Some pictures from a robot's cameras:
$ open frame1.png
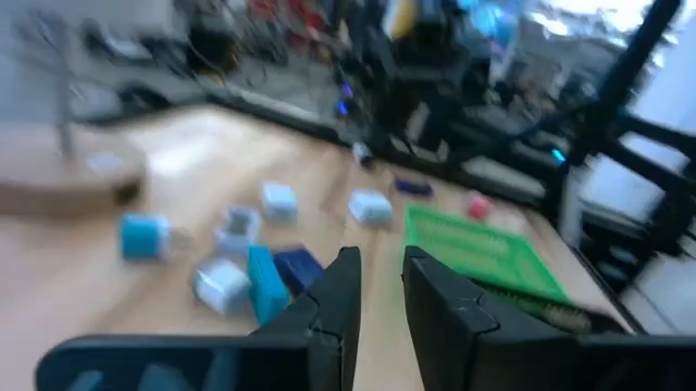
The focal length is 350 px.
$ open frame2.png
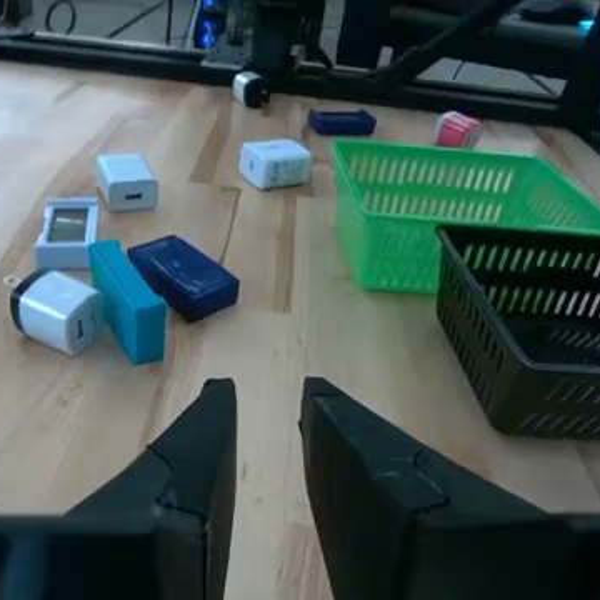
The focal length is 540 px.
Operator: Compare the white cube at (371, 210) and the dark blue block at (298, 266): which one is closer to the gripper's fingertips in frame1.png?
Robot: dark blue block
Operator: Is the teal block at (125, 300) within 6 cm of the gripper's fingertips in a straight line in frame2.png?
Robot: no
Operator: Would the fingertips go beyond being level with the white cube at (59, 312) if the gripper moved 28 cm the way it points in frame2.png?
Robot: yes
